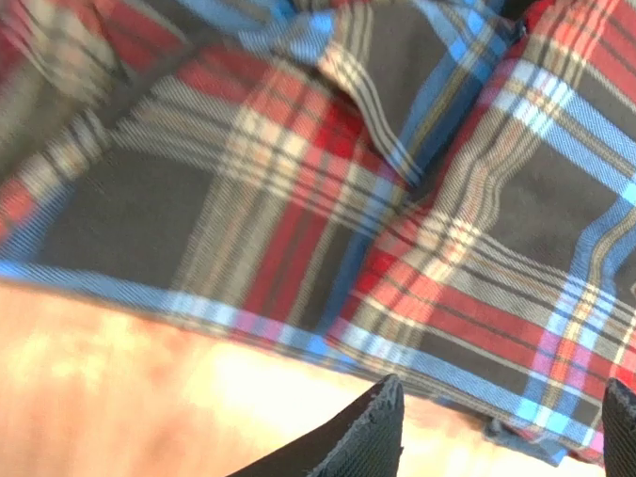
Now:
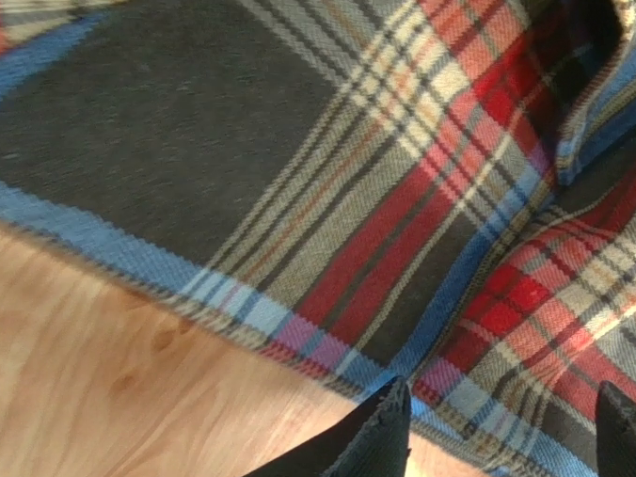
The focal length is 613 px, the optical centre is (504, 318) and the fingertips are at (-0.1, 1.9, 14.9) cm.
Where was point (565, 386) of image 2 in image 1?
[433, 318]
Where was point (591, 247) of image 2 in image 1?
[416, 222]
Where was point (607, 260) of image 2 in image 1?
[427, 228]
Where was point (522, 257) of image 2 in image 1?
[382, 240]
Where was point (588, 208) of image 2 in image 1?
[425, 196]
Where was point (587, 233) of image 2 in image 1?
[416, 214]
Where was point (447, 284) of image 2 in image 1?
[345, 270]
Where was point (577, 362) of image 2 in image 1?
[438, 300]
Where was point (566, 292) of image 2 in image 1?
[408, 255]
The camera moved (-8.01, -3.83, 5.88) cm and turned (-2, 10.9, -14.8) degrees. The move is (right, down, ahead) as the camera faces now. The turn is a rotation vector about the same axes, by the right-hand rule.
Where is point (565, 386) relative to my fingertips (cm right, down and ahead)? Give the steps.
Match in image 1: (433, 318)
Lens distortion: small
Without the rotation = (433, 318) rotated by (2, -10.9, 14.8) degrees = (317, 262)
Shift in x = 317 - 565 = -248 px
Pixels from centre = 317 - 504 = -187 px
Depth = (focal length * move right - pixels from centre * move ahead) / shift = (613 * (-8.01) - (-187) * 5.88) / (-248) = (-4910.13 - (-1099.56)) / (-248) = -3810.57 / (-248) = 15.4 cm
Right of the camera = (x - centre x) * depth / focal length = (565 - 504) * 15.4 / 613 = 1.5 cm
Down from the camera = (y - centre y) * depth / focal length = (386 - 318) * 15.4 / 613 = 1.7 cm
From the fingertips = (right, down, depth) - fingertips = (1.5, 1.7, 15.4) - (-0.1, 1.9, 14.9) = (1.6, -0.2, 0.5) cm
Would the fingertips close on that exact spot? yes
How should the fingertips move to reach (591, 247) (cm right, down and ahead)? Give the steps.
Match in image 1: (416, 222)
Lens distortion: small
Without the rotation = (416, 222) rotated by (2, -10.9, 14.8) degrees = (325, 160)
Shift in x = 325 - 591 = -266 px
Pixels from centre = 325 - 504 = -179 px
Depth = (focal length * move right - pixels from centre * move ahead) / shift = (613 * (-8.01) - (-179) * 5.88) / (-266) = (-4910.13 - (-1052.52)) / (-266) = -3857.61 / (-266) = 14.5 cm
Right of the camera = (x - centre x) * depth / focal length = (591 - 504) * 14.5 / 613 = 2.1 cm
Down from the camera = (y - centre y) * depth / focal length = (247 - 318) * 14.5 / 613 = -1.7 cm
From the fingertips = (right, down, depth) - fingertips = (2.1, -1.7, 14.5) - (-0.1, 1.9, 14.9) = (2.2, -3.6, -0.4) cm
Would the fingertips close on that exact spot? no
